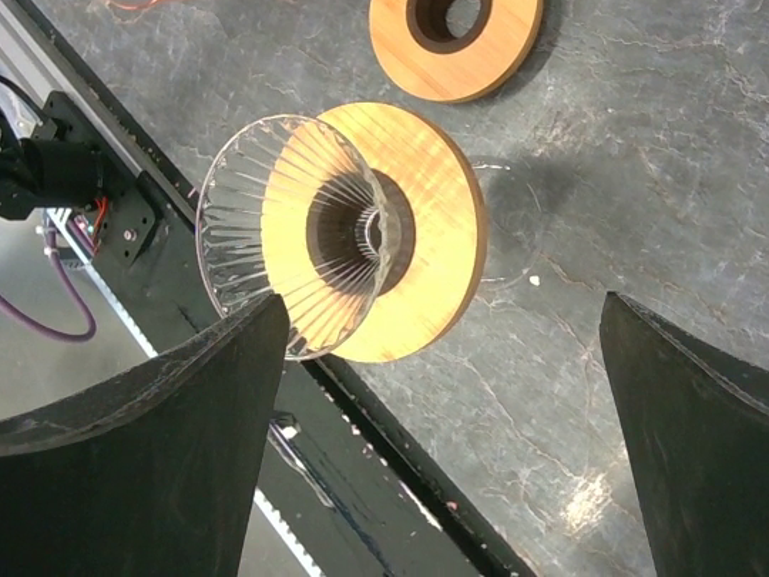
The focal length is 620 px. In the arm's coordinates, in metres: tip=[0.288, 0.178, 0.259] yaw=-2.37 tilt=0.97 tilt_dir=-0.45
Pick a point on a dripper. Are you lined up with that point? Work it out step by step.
Dripper: at (319, 235)
Going straight down, the gripper lands at: (626, 263)
Gap right in the image ≈ -0.118 m
Gap up in the image ≈ 0.018 m
Image right, in the arm's axes = (cos(yaw), sin(yaw)) = (cos(-2.37), sin(-2.37)) = (-0.717, -0.697)
Image up, in the arm's axes = (-sin(yaw), cos(yaw)) = (0.697, -0.717)
Move = gap right × image right + gap up × image up = -0.118 × (-0.717, -0.697) + 0.018 × (0.697, -0.717) = (0.097, 0.069) m
Goal = tip + move = (0.288, 0.178) + (0.097, 0.069) = (0.385, 0.247) m
Length of the move = √(0.097² + 0.069²) = 0.119 m
Lined up (within 0.02 m)? 0.119 ≥ 0.02, so no
